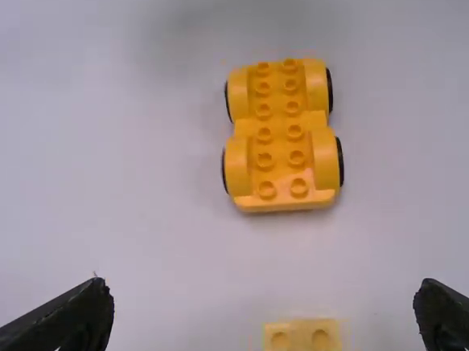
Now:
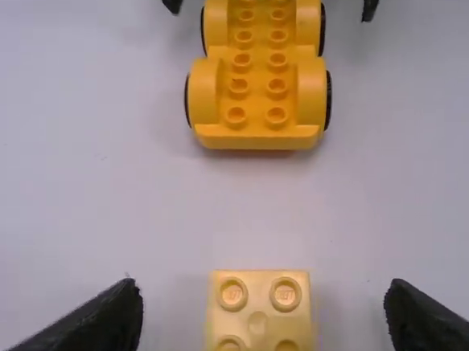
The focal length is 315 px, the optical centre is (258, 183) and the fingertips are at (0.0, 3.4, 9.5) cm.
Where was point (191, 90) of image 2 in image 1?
[228, 169]
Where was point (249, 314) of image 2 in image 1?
out of view
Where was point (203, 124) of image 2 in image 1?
[241, 196]
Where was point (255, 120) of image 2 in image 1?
[282, 190]
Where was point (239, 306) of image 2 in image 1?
out of view
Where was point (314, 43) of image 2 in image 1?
[324, 109]
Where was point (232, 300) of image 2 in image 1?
[281, 348]
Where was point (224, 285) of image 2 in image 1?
[273, 337]
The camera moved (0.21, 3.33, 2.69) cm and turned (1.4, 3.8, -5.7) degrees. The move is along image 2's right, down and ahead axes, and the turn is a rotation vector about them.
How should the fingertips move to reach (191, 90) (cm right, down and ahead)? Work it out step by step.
Match in image 1: (228, 169)
Lens distortion: small
Without the rotation = (228, 169) rotated by (-1.4, -3.8, 5.7) degrees = (208, 173)
Parallax in y = 173 - 90 = 83 px
Pixels from centre = 173 - 183 = -10 px
Depth = (focal length * move down - pixels from centre * move ahead) / parallax = (315 * 3.33 - (-10) * 2.69) / 83 = (1048.95 - (-26.9)) / 83 = 1075.85 / 83 = 13.0 cm
Right of the camera = (x - centre x) * depth / focal length = (191 - 258) * 13.0 / 315 = -2.8 cm
Down from the camera = (y - centre y) * depth / focal length = (90 - 183) * 13.0 / 315 = -3.8 cm
Offset = (right, down, depth) - fingertips = (-2.8, -3.8, 13.0) - (0.0, 3.4, 9.5) = (-2.8, -7.2, 3.5) cm
Between the fingers? no
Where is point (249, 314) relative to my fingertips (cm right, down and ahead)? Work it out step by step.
Match in image 1: out of view, so can't triangulate
Estimated depth: about 9.4 cm
Right of the camera = (x - centre x) * depth / focal length = (249 - 258) * 9.4 / 315 = -0.3 cm
Down from the camera = (y - centre y) * depth / focal length = (314 - 183) * 9.4 / 315 = 3.9 cm
Offset = (right, down, depth) - fingertips = (-0.3, 3.9, 9.4) - (0.0, 3.4, 9.5) = (-0.3, 0.5, -0.1) cm
Between the fingers? yes
